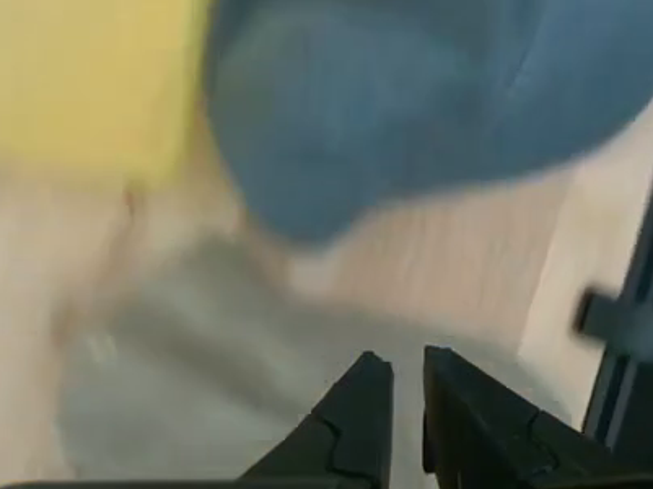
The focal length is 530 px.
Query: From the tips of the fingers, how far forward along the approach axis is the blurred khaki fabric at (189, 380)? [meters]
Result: ~0.102 meters
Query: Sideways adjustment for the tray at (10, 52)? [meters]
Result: Left 0.150 meters
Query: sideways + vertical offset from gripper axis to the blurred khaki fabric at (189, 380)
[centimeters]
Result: Left 8.2 centimeters, then down 6.8 centimeters
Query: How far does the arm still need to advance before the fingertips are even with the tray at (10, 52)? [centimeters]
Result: ~13.2 centimeters
